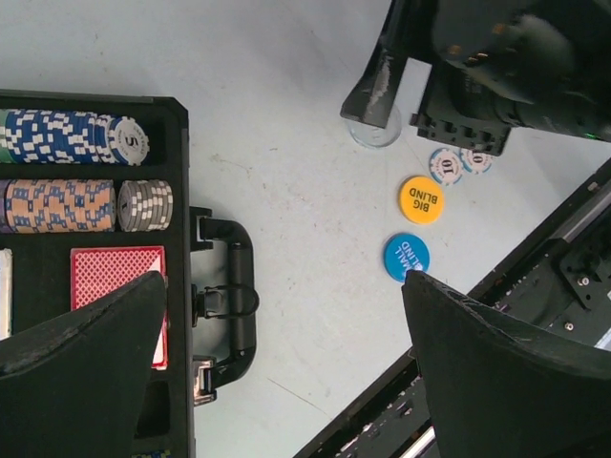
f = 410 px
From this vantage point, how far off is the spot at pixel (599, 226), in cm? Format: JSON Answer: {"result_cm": 48.6}
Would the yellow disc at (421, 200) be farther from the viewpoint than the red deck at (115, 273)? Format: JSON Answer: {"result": true}
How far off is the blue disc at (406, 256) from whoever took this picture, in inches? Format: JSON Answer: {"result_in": 16.7}
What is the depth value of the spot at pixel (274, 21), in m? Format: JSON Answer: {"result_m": 0.411}
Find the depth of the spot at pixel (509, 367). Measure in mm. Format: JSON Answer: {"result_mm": 80}
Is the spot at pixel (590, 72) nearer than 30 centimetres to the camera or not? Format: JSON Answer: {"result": true}
